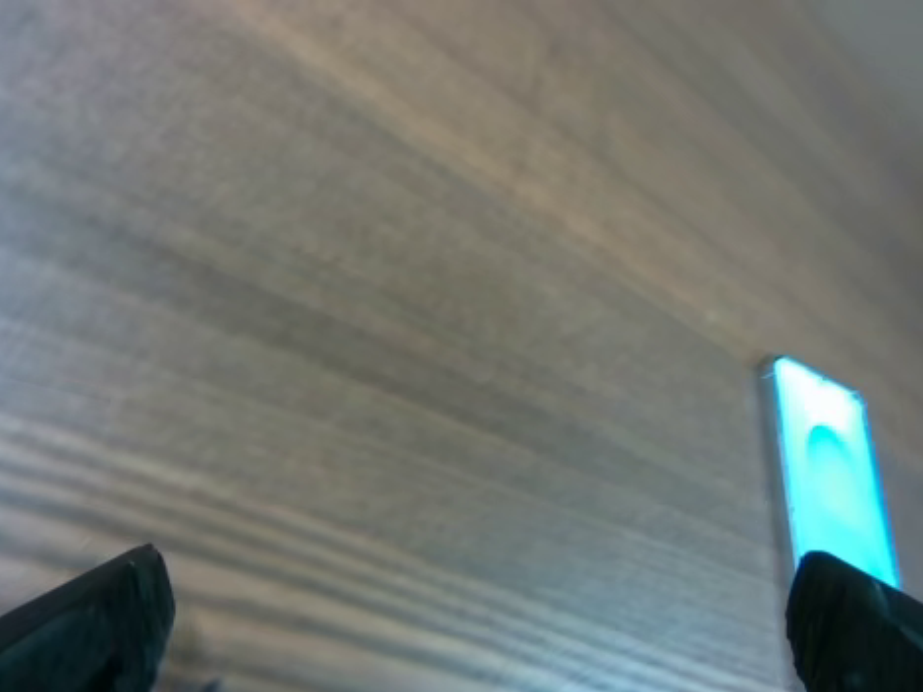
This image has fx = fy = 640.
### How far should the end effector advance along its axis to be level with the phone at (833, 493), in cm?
14.5 cm.

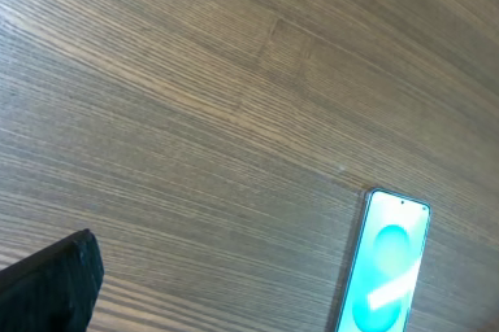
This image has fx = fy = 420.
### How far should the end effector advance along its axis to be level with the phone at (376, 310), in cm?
17.4 cm.

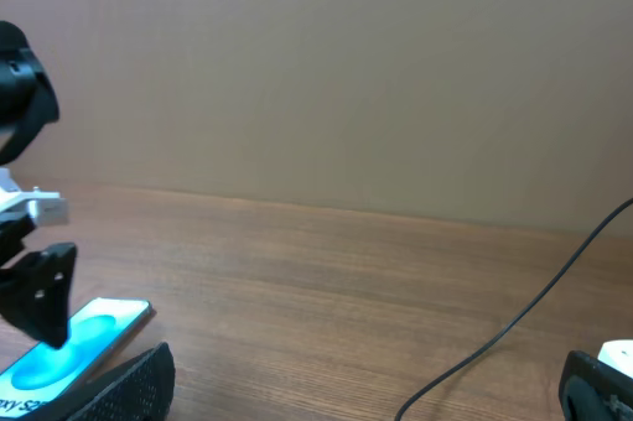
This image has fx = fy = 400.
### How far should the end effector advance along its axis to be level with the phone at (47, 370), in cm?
17.3 cm.

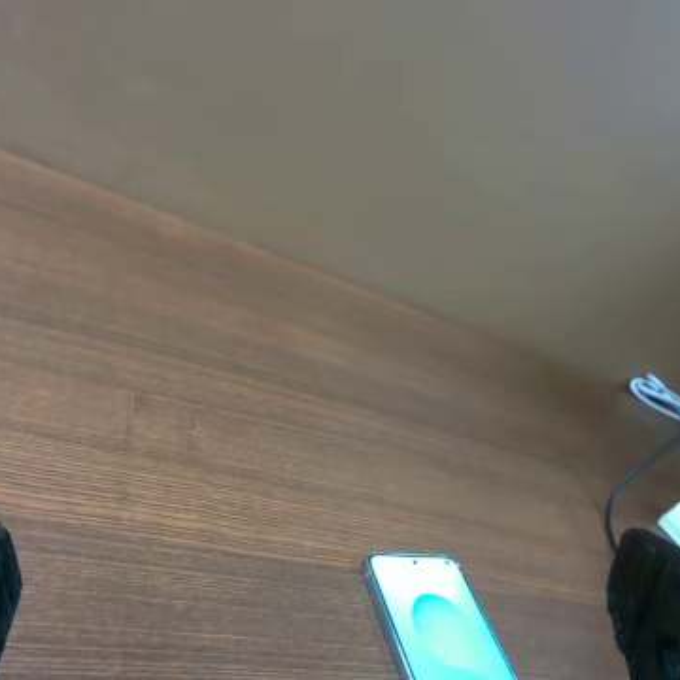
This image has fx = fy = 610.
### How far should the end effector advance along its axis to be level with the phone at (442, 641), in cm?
15.1 cm.

